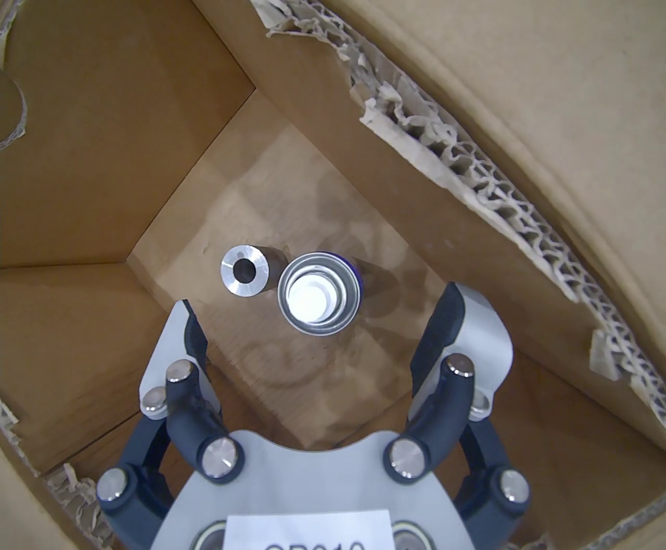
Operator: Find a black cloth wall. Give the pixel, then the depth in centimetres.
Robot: This photo doesn't show any black cloth wall.
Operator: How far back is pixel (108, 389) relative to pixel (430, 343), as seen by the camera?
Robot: 7.7 cm
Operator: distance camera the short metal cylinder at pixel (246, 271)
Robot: 19.2 cm
